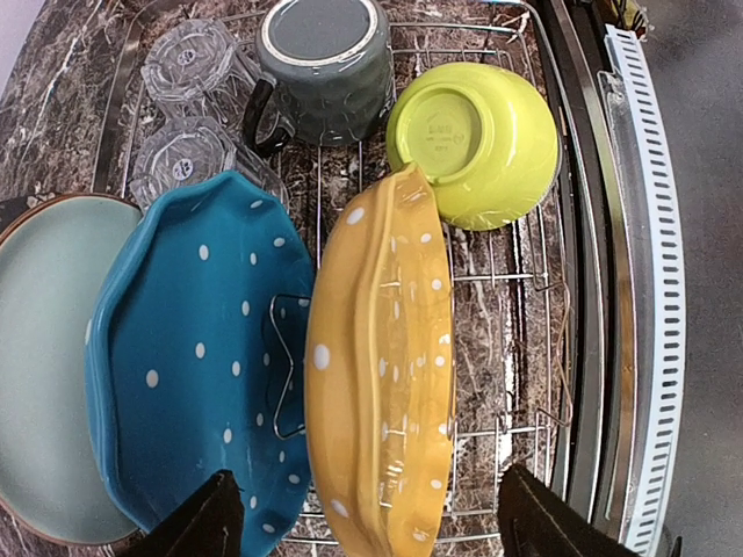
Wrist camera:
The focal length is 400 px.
(1) With the camera turned upside down around its lens axis, which side of the white slotted strip would the dark grey mug be on, right or left?
A. right
B. left
Solution: A
(2) If I tell you to grab whichever is farther left in the image, which do you take, the white slotted strip or the dark grey mug?
A. the white slotted strip
B. the dark grey mug
Solution: B
